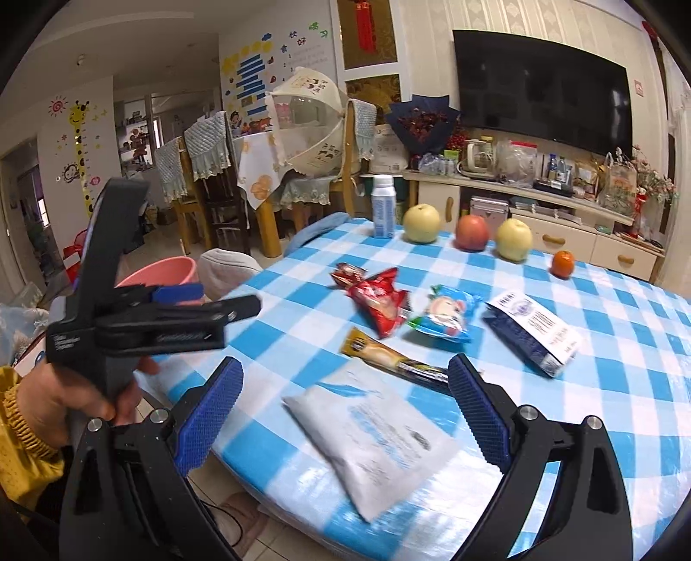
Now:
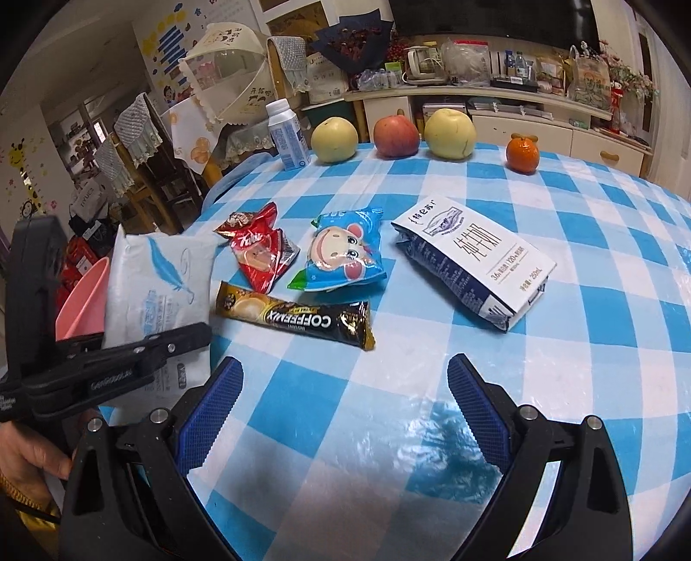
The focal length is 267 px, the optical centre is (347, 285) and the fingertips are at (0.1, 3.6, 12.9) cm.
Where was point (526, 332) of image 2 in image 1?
[564, 380]
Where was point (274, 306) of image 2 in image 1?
[404, 360]
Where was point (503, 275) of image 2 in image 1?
[556, 343]
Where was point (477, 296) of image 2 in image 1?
[541, 354]
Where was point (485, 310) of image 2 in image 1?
[544, 362]
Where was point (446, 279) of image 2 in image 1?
[522, 343]
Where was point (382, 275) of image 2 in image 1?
[467, 340]
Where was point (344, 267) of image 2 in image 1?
[446, 326]
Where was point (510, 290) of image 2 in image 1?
[560, 352]
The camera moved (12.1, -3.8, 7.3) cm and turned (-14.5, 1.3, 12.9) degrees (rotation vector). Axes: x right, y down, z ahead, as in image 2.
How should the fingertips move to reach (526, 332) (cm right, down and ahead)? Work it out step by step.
Same point in image 1: (564, 380)
Lens distortion: too large to triangulate
Estimated depth ≈ 15.1 cm
Right of the camera ≈ 12.3 cm
Down from the camera ≈ 3.2 cm
From the fingertips = (right, down, depth) - fingertips = (12.3, 3.2, 15.1) - (0.1, 3.6, 12.9) = (12.2, -0.4, 2.2) cm
Between the fingers? no
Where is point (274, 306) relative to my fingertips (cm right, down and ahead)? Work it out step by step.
Same point in image 1: (404, 360)
Lens distortion: small
Corrected for the turn = (404, 360) rotated by (14.5, -1.3, -12.9) degrees = (403, 278)
Shift in x = 403 - 274 = 129 px
Pixels from centre = 403 - 347 = 56 px
Depth = (focal length × move right - pixels from centre × move ahead) / shift = (267 × 12.1 - 56 × 7.3) / 129 = (3230.7 - 408.8) / 129 = 2821.9 / 129 = 21.9 cm
Right of the camera ≈ -6.2 cm
Down from the camera ≈ 1.7 cm
From the fingertips = (right, down, depth) - fingertips = (-6.2, 1.7, 21.9) - (0.1, 3.6, 12.9) = (-6.3, -1.9, 9.0) cm
Between the fingers? no
